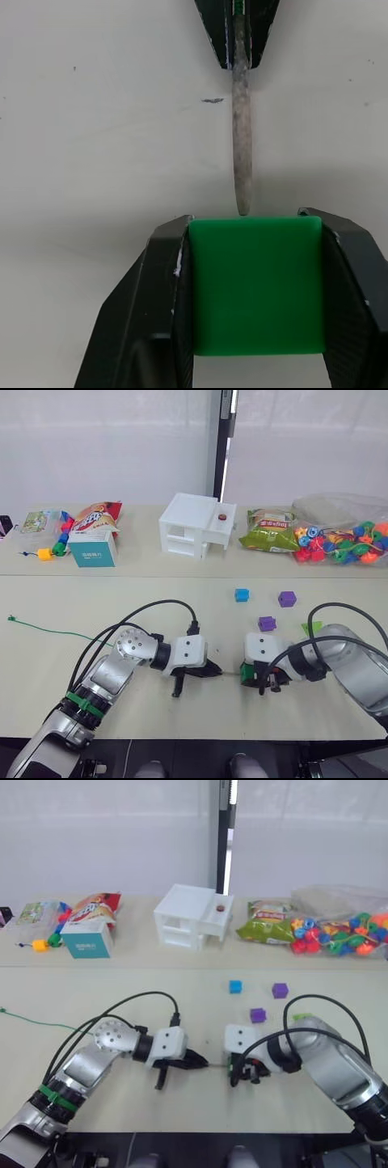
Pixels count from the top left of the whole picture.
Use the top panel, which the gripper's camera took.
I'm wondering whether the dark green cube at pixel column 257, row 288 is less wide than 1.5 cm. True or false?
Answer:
False
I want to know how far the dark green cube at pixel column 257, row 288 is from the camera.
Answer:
7.7 cm
